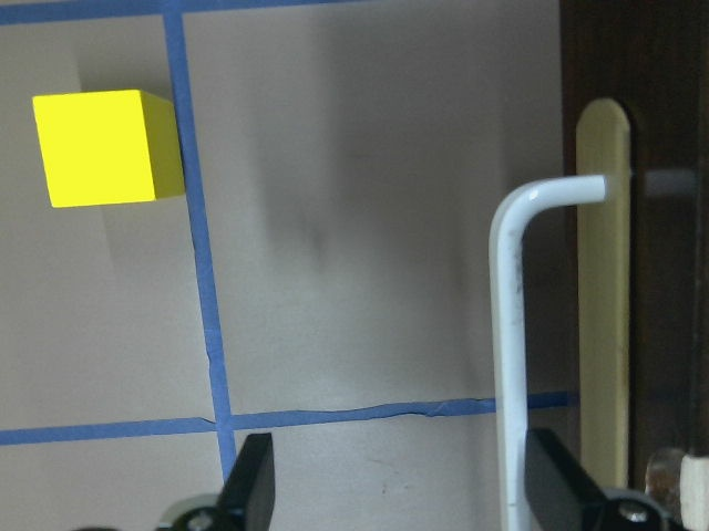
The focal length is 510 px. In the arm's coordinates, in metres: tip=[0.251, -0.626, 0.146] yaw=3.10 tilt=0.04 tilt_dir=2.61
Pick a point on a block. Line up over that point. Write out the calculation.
Block: at (109, 144)
Where the gripper would land: (372, 330)
Gap right in the picture ≈ -0.124 m
Gap up in the picture ≈ 0.106 m
Picture right, in the arm's axes = (cos(yaw), sin(yaw)) = (cos(3.10), sin(3.10)) = (-0.999, 0.042)
Picture up, in the arm's axes = (-sin(yaw), cos(yaw)) = (-0.042, -0.999)
Move = gap right × picture right + gap up × picture up = -0.124 × (-0.999, 0.042) + 0.106 × (-0.042, -0.999) = (0.119, -0.111) m
Target = tip + move = (0.251, -0.626) + (0.119, -0.111) = (0.370, -0.737) m
Length of the move = √(0.119² + (-0.111)²) = 0.163 m
Lined up already (within 0.02 m)? 0.163 ≥ 0.02, so no
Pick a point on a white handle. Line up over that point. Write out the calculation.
White handle: at (533, 198)
Where the gripper would land: (372, 330)
Gap right in the picture ≈ 0.039 m
Gap up in the picture ≈ 0.078 m
Picture right, in the arm's axes = (cos(yaw), sin(yaw)) = (cos(3.10), sin(3.10)) = (-0.999, 0.042)
Picture up, in the arm's axes = (-sin(yaw), cos(yaw)) = (-0.042, -0.999)
Move = gap right × picture right + gap up × picture up = 0.039 × (-0.999, 0.042) + 0.078 × (-0.042, -0.999) = (-0.042, -0.076) m
Target = tip + move = (0.251, -0.626) + (-0.042, -0.076) = (0.209, -0.702) m
Length of the move = √((-0.042)² + (-0.076)²) = 0.087 m
Lined up already (within 0.02 m)? 0.087 ≥ 0.02, so no
